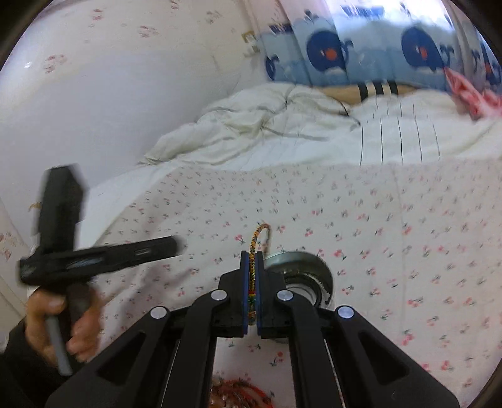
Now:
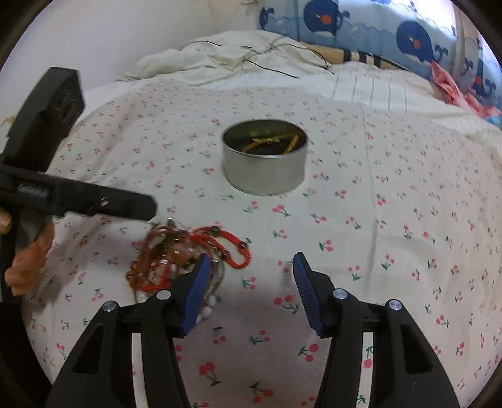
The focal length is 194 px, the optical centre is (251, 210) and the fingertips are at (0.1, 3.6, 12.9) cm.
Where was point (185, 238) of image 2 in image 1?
[219, 387]
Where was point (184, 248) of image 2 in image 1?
[218, 401]
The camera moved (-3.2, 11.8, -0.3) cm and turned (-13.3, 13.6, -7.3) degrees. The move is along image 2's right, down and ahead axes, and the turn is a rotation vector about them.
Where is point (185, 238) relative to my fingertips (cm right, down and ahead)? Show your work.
In image 1: (219, 387)
Lens distortion: too large to triangulate
Depth by eye ≈ 15.6 cm
Right of the camera ≈ -5.6 cm
Down from the camera ≈ 2.4 cm
Offset = (right, down, depth) − fingertips = (-5.6, 2.4, 15.6) − (0.1, 3.6, 12.9) = (-5.7, -1.2, 2.7) cm
Would the fingertips close on that exact spot? no
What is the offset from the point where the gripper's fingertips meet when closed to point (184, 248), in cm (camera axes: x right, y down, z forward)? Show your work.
In image 1: (218, 401)
Lens distortion: too large to triangulate
Depth by eye ≈ 14.5 cm
Right of the camera ≈ -5.3 cm
Down from the camera ≈ 3.0 cm
Offset = (right, down, depth) − fingertips = (-5.3, 3.0, 14.5) − (0.1, 3.6, 12.9) = (-5.4, -0.6, 1.6) cm
Would the fingertips close on that exact spot? no
